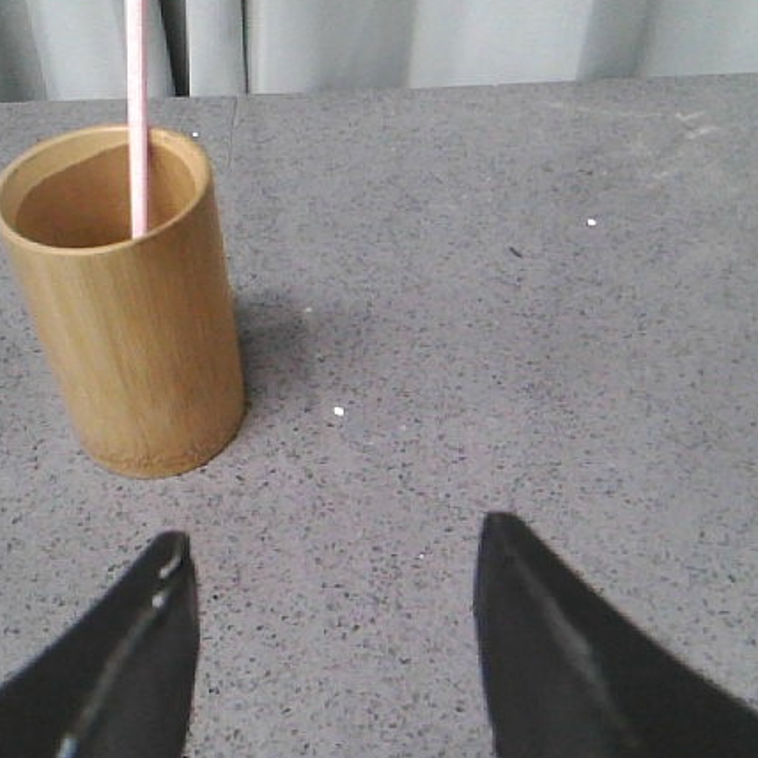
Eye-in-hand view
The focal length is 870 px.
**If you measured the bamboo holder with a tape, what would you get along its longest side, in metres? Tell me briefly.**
around 0.147 metres

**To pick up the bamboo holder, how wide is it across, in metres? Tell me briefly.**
About 0.075 metres.

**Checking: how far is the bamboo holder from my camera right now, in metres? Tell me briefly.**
Estimated at 0.311 metres.

